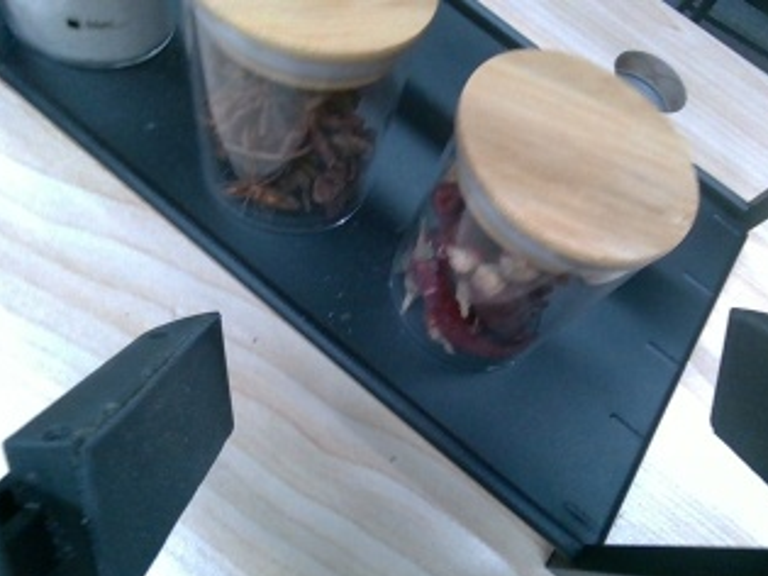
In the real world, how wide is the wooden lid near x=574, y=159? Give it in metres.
about 0.064 m
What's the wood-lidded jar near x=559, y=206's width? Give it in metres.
about 0.054 m
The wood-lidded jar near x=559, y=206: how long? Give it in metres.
about 0.097 m
